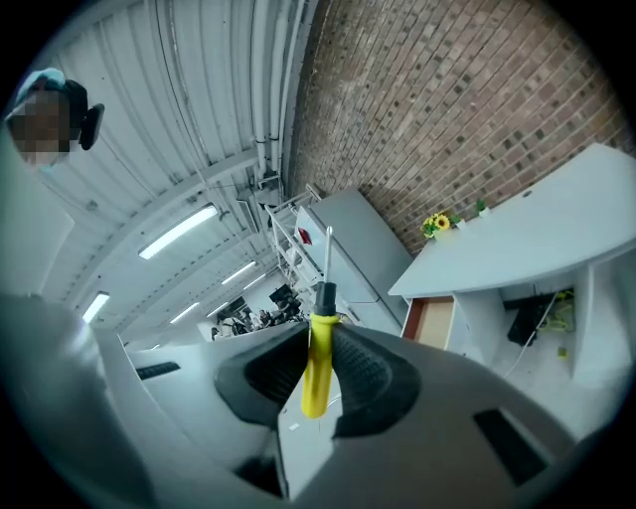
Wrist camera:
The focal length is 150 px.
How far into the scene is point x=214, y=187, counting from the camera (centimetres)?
I'd estimate 181.1 cm.
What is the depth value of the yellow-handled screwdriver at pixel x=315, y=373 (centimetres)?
The yellow-handled screwdriver at pixel x=315, y=373 sits about 9.4 cm away.
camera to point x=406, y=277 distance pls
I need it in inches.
Its depth is about 30.8 in.
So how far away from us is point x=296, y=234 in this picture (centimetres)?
Somewhere near 140.5 cm.
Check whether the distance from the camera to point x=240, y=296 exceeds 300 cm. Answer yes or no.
yes
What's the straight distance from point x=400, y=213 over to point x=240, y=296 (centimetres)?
About 560.9 cm, straight-line.
